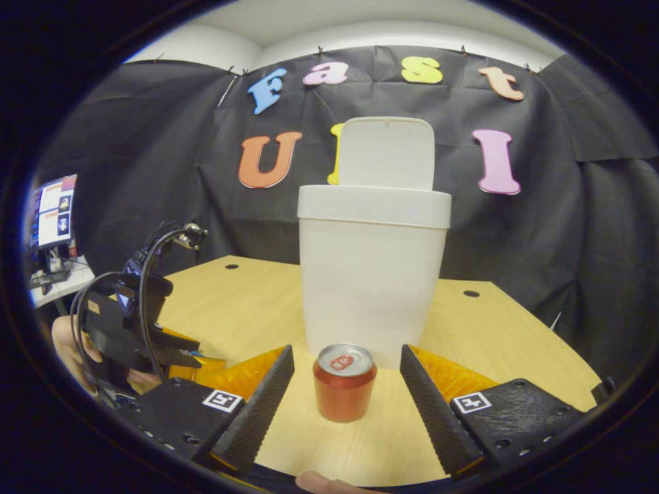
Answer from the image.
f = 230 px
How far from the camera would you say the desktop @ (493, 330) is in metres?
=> 0.356 m
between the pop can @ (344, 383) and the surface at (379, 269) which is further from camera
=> the surface at (379, 269)
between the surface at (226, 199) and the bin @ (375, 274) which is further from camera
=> the surface at (226, 199)
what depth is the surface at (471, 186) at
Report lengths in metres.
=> 0.627 m
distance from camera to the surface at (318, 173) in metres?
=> 0.817 m
